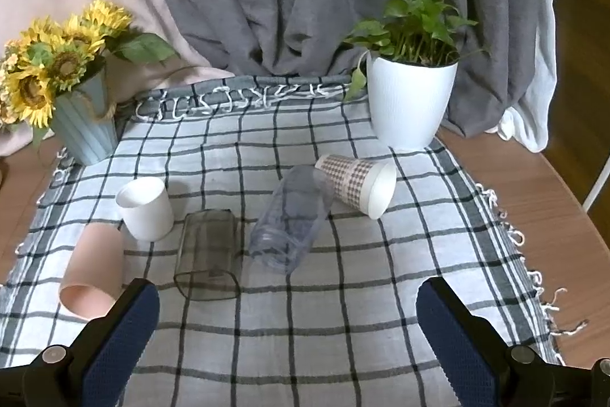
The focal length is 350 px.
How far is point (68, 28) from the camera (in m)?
0.432
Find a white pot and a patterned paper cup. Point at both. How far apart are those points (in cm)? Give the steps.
White pot: pixel (413, 89), depth: about 44.6 cm
Patterned paper cup: pixel (359, 181), depth: about 40.8 cm
Offset in the image plane: about 15.4 cm
Depth offset = 44.6 - 40.8 = 3.8 cm
Distance = sqrt(offset in the image plane^2 + depth offset^2) = sqrt(15.4^2 + 3.8^2) = 15.9 cm
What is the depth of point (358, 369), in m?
0.297
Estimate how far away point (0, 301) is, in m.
0.355
